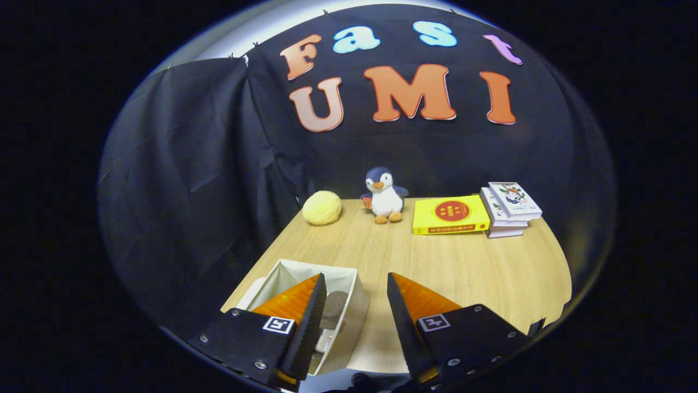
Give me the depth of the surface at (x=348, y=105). 28.7 inches
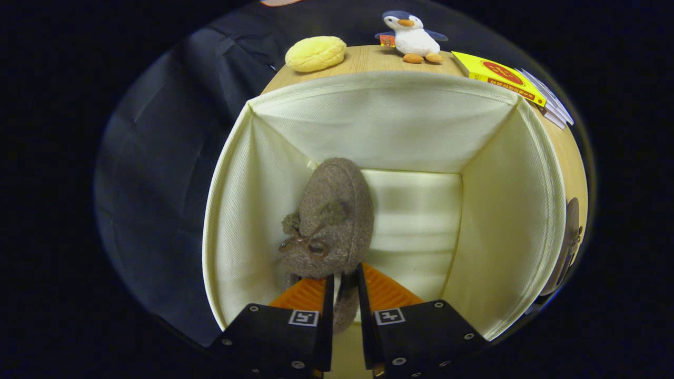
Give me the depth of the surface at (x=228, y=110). 22.9 inches
